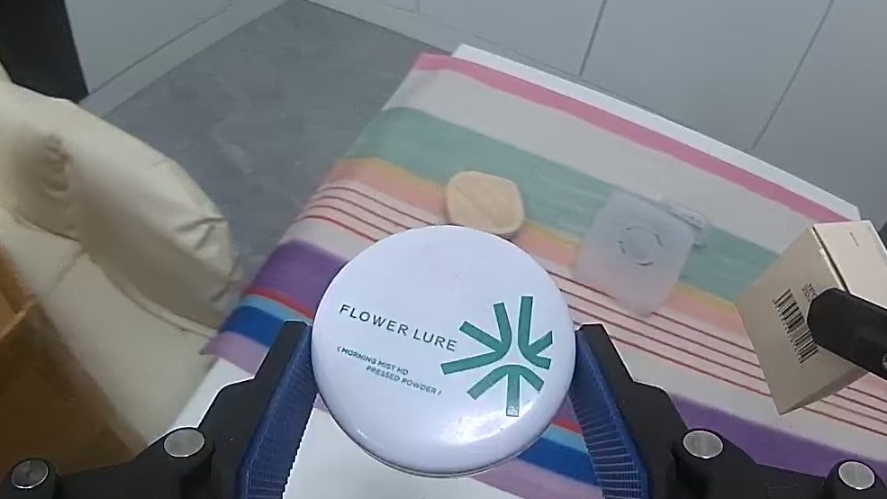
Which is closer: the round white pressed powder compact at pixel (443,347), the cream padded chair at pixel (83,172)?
The round white pressed powder compact.
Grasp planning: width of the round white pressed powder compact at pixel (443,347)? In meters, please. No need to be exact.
Something like 0.05 m.
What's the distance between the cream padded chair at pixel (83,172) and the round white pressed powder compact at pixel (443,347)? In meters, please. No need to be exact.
Around 0.37 m.
